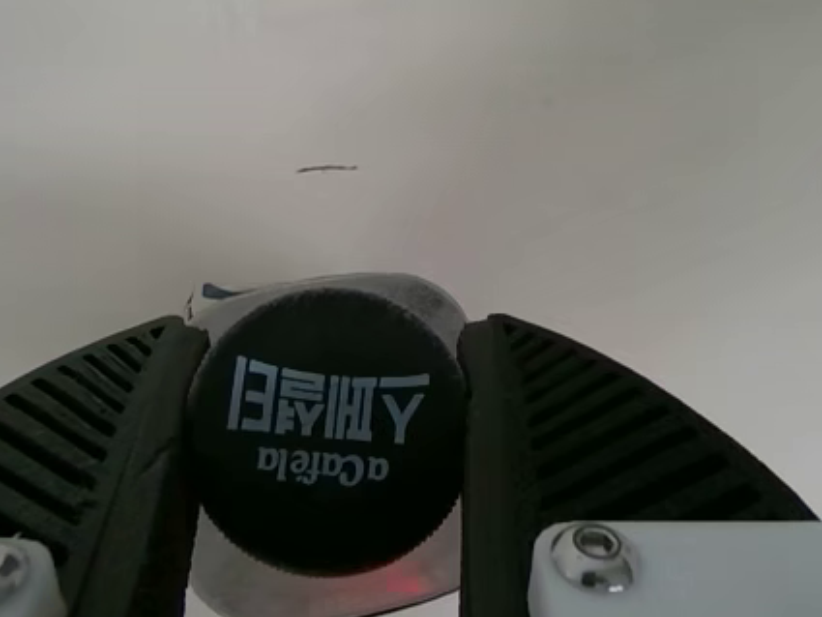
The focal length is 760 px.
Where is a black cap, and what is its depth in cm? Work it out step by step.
Location: (329, 397)
Opposite edges: (327, 289), (327, 573)
Apparent span = 573 - 289 = 284 px
Physical span ≈ 3.9 cm
Distance from the camera = focal length × physical span / apparent span = 760 × 3.9 / 284 = 10.4 cm
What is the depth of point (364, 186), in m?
0.305
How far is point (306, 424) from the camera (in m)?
0.104
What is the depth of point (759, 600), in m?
0.065
